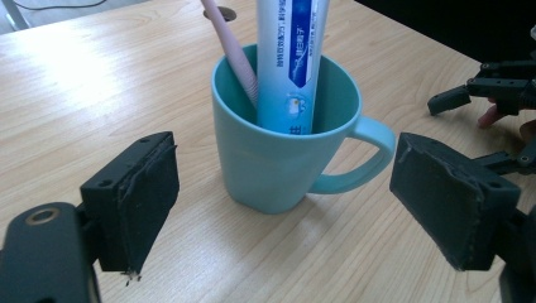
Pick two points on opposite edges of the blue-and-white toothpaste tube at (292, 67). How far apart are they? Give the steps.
Physical span ≈ 3.6 cm
Edges: (257, 67), (319, 67)
Span in pixels = 319 - 257 = 62 px
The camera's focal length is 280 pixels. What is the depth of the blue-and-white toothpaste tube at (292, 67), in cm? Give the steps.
Distance = focal length · physical span / span in pixels = 280 · 3.6 / 62 = 16.3 cm
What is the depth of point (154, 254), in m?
0.186
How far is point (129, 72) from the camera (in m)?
0.297
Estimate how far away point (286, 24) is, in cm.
14.4
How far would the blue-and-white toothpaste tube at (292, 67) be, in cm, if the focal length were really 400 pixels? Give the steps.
Distance = focal length · physical span / span in pixels = 400 · 3.6 / 62 = 23.2 cm
